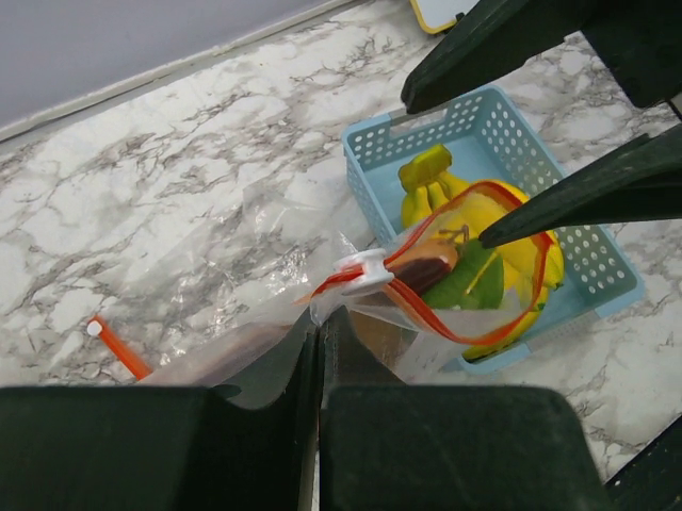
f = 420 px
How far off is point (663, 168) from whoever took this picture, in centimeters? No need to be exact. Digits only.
10

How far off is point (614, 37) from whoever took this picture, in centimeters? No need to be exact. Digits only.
14

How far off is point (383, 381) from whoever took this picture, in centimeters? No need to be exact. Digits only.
8

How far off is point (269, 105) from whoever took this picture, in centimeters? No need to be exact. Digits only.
58

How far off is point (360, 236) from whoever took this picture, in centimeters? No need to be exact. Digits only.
51

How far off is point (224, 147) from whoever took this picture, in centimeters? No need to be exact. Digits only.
55

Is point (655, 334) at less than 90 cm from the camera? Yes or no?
yes

